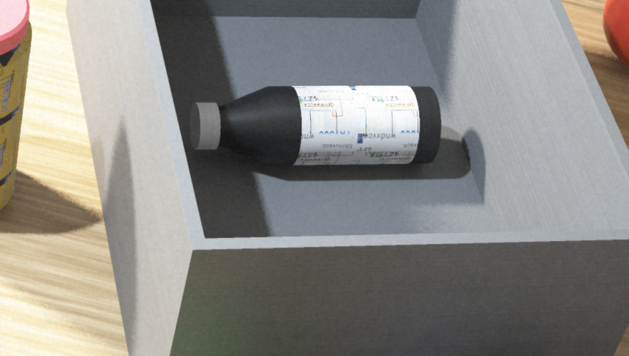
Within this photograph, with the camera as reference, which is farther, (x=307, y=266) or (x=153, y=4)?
(x=153, y=4)

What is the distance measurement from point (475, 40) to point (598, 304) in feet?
0.907

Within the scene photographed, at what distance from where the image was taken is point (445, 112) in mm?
1323

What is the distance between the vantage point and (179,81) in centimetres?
129.2

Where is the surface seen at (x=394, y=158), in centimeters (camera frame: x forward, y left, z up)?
(125.1, -5.2, 1.3)

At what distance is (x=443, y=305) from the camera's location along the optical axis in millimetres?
1028

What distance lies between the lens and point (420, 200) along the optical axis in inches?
49.42

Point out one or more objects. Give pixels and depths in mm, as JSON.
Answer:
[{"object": "bottle", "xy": [324, 125], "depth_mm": 1224}]

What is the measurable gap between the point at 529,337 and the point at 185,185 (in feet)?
0.716

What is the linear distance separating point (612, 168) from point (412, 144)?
19.9 cm

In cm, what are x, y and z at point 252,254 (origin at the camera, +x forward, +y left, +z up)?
(96.6, 3.1, -3.9)

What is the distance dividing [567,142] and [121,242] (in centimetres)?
27.0

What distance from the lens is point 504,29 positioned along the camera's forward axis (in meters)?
1.225

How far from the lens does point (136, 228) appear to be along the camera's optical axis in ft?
3.586

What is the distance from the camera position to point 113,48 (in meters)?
1.152

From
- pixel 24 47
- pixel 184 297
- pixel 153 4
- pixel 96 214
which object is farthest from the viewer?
pixel 153 4

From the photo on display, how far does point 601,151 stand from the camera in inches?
42.84

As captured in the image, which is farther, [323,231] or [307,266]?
[323,231]
